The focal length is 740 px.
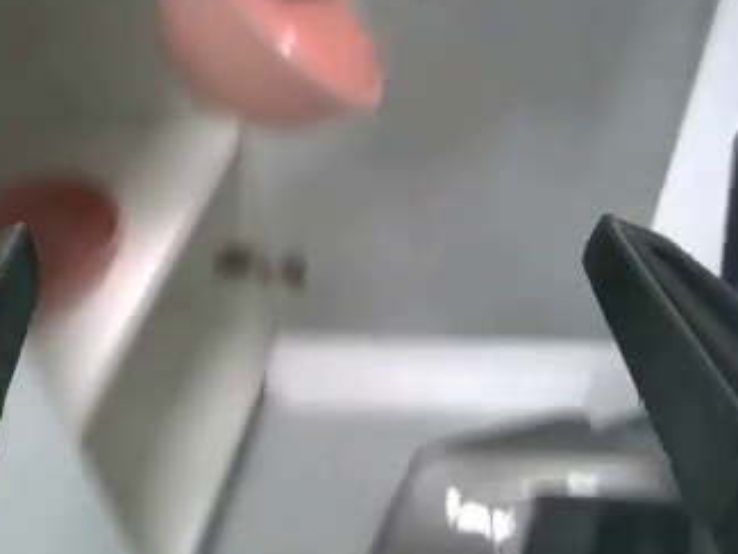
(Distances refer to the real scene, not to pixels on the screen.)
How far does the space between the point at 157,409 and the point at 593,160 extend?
51.6cm

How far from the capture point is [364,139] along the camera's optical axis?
0.706m

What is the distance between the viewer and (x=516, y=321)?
869 millimetres

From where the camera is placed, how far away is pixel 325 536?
834mm

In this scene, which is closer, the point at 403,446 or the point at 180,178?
the point at 180,178

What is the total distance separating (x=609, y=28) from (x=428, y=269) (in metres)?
0.301

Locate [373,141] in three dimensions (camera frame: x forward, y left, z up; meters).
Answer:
(0.708, -0.001, 0.129)

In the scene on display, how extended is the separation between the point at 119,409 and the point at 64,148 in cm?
29.3

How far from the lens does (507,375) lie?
103.0cm

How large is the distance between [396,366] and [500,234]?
0.313m

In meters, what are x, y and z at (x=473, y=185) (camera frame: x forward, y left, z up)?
(0.740, -0.098, 0.091)

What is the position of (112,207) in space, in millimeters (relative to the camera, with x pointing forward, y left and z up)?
(575, 210, 57)

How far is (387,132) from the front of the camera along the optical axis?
0.702 meters

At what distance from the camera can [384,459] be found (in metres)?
0.915

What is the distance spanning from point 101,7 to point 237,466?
0.551 metres

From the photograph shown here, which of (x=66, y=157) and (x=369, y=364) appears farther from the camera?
(x=369, y=364)

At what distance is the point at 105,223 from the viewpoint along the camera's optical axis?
56.3 centimetres

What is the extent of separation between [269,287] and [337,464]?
23.8 centimetres

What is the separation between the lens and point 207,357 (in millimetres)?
851

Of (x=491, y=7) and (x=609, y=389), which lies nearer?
(x=491, y=7)

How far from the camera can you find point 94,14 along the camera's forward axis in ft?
2.118
